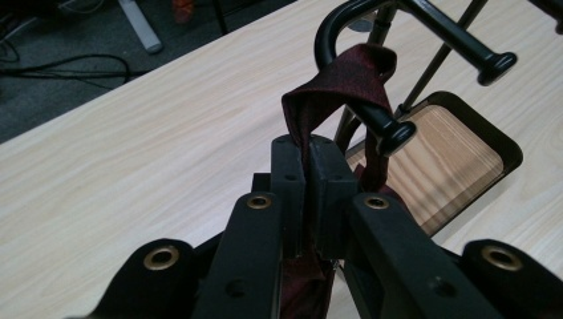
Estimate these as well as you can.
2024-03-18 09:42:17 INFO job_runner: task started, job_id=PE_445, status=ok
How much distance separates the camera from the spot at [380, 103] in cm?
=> ~7.7 centimeters.
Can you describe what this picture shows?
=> A black gripper holds a dark red strip of fabric that is looped over a black metal rack on a light wood table.
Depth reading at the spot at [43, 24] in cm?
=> ~138.4 centimeters.
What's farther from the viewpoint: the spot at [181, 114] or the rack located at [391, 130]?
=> The spot at [181, 114].
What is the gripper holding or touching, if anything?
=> A dark red strip of fabric
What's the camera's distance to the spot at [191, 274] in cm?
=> ~6.2 centimeters.
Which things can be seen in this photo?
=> A black gripper, dark red fabric, a black metal rack, a wood-patterned tray, a light wood table, and cables on a dark floor.
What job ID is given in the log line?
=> PE_445
